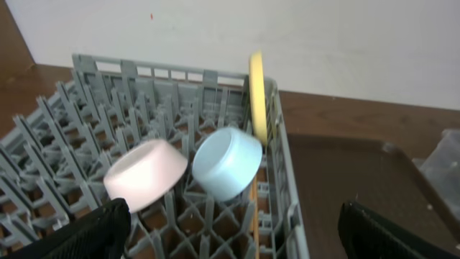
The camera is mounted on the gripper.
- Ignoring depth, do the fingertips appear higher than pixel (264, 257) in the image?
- yes
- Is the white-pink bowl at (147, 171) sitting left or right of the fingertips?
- left
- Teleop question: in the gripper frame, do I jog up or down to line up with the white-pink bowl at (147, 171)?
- down
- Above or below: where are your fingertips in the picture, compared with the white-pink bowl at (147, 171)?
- below
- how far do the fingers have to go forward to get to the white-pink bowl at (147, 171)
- 6.7 inches
